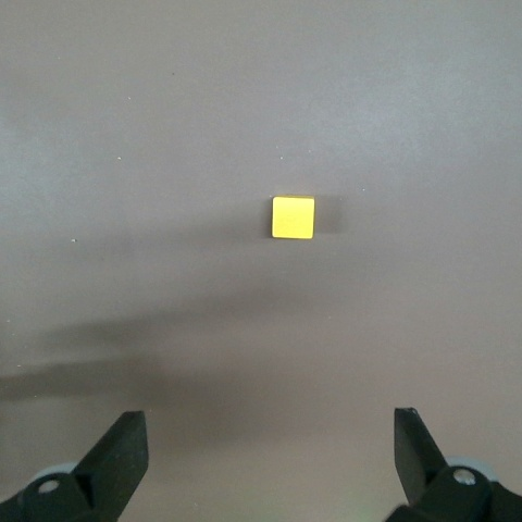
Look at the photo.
TCP correction for the yellow block (mm; use signs: + is right and down): (6, -81)
the yellow block along-axis offset from the gripper tips (mm): 366
